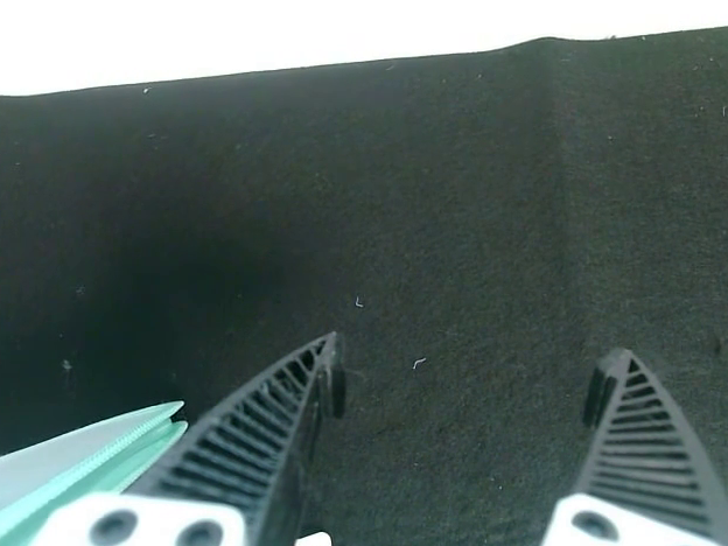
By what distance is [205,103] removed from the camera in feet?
1.29

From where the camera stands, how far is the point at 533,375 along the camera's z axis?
0.976 feet

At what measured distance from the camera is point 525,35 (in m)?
0.37

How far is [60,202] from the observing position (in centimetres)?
38.6

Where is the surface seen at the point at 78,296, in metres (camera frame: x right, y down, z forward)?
(-0.193, 0.016, 0.359)

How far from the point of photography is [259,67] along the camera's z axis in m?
0.39

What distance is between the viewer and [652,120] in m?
0.34

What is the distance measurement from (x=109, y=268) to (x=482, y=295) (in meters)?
0.25

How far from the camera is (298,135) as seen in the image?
1.220 ft

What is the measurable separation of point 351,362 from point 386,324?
1.20 inches

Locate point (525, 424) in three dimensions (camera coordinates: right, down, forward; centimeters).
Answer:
(8.8, 8.2, 29.0)

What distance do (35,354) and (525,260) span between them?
0.32m

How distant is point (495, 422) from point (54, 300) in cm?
29.7

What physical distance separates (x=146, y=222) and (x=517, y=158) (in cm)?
25.5

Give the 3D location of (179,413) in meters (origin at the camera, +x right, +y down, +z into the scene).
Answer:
(-0.111, 0.085, 0.321)

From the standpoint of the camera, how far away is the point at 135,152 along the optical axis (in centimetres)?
38.9

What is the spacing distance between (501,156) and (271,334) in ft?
0.61

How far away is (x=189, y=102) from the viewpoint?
394mm
